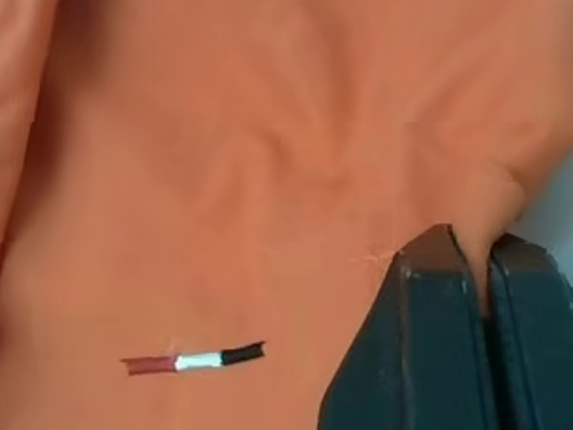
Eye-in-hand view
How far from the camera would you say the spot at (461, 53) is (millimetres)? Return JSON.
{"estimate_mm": 105}
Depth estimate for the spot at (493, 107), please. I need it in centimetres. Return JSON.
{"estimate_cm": 9.8}
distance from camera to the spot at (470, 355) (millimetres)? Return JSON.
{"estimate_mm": 67}
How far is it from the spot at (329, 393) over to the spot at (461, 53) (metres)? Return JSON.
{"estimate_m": 0.060}
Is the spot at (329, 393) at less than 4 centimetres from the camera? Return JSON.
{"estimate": false}
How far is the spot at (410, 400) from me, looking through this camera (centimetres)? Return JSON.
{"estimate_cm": 6.4}
